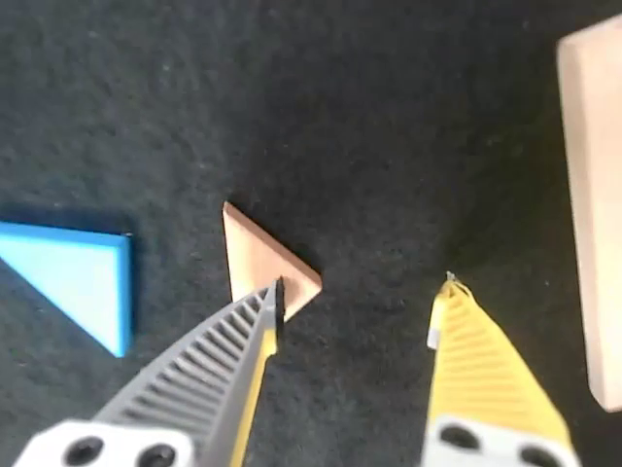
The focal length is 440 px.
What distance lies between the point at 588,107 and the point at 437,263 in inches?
2.01

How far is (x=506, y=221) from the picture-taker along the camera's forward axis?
11.7 cm

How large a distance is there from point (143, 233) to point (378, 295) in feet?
0.220

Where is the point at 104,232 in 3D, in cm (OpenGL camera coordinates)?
(-5.1, -0.1, -11.5)

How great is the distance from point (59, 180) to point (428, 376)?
0.122 meters

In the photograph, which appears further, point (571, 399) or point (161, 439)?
point (571, 399)

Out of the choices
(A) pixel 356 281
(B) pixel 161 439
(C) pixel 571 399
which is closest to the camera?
(B) pixel 161 439

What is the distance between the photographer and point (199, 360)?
9.2 centimetres

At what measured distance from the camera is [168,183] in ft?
0.359

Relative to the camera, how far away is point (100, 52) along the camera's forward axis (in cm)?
9.5

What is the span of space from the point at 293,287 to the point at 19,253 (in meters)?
0.070

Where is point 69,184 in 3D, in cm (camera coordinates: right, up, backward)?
(-5.7, 1.1, -10.9)

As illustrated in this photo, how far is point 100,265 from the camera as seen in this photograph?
113mm

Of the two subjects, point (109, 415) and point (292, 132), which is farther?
point (292, 132)

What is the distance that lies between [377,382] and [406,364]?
12 mm

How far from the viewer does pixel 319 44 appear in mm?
95

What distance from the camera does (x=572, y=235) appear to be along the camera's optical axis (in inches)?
4.72

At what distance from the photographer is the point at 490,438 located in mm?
72

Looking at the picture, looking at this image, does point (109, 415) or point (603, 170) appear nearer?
point (109, 415)

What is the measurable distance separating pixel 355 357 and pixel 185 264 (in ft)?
0.197

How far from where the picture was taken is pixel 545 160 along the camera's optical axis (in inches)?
4.30

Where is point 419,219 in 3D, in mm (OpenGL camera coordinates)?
(31, 2, -116)

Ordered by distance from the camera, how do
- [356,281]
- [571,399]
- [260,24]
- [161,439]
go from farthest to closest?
1. [571,399]
2. [356,281]
3. [260,24]
4. [161,439]
